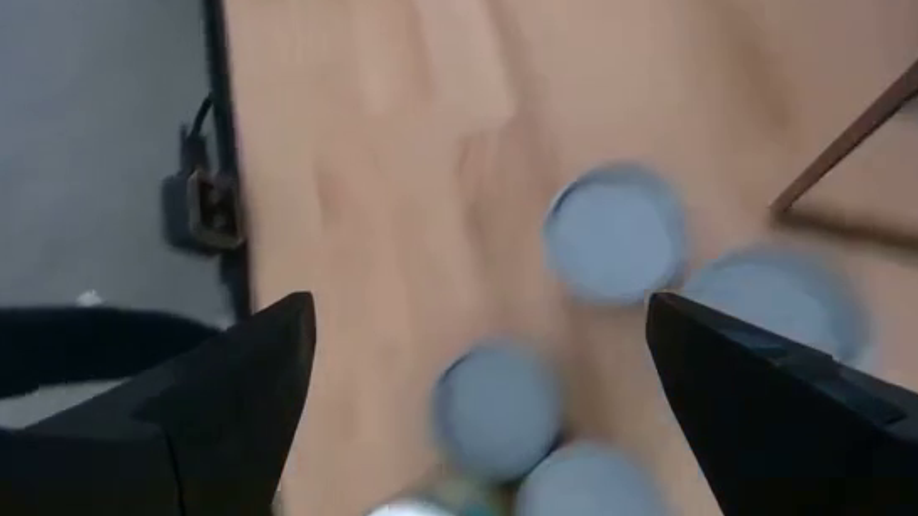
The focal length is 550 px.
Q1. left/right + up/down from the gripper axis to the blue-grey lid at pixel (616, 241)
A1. 7.1 cm right / 4.2 cm down

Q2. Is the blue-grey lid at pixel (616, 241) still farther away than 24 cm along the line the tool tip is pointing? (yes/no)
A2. no

